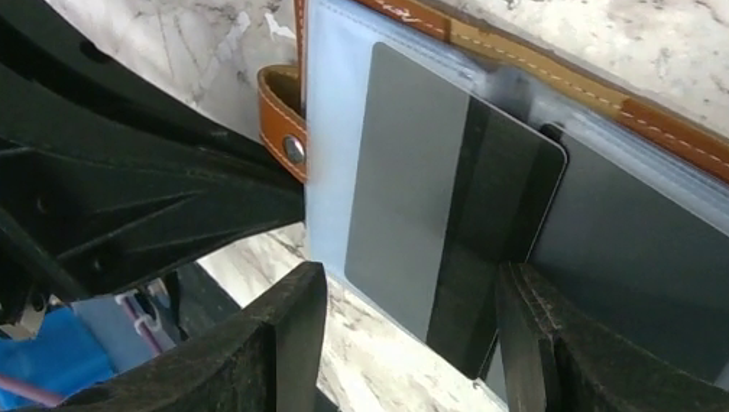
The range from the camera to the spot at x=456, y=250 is 16.0 centimeters.
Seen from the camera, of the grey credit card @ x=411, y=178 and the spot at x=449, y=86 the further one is the grey credit card @ x=411, y=178.
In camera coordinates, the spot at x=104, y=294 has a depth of 21.8 centimeters.
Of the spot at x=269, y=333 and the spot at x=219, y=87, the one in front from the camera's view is the spot at x=269, y=333.
